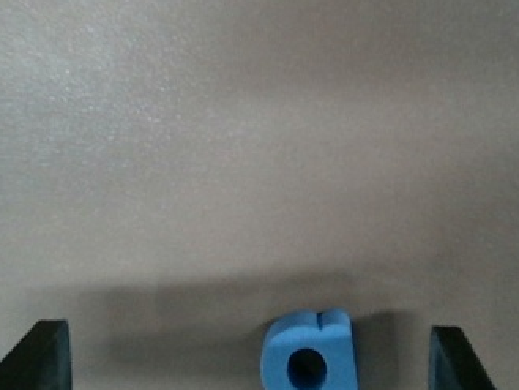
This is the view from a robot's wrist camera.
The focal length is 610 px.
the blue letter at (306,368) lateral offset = right: 0.015 m
